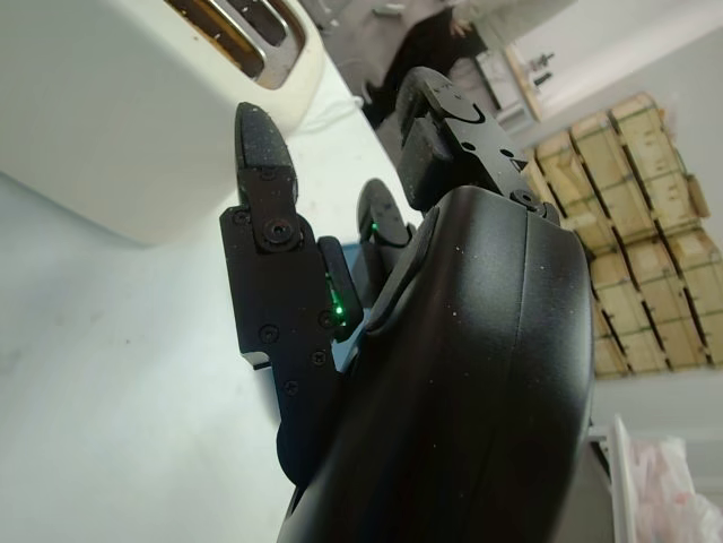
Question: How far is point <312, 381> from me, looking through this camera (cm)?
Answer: About 7.1 cm.

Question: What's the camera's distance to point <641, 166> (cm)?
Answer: About 253.0 cm.

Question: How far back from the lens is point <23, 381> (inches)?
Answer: About 6.9 in.

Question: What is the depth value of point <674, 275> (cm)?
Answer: About 250.3 cm.

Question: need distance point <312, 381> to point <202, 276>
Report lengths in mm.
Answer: About 230 mm.

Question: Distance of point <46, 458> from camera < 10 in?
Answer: Yes.

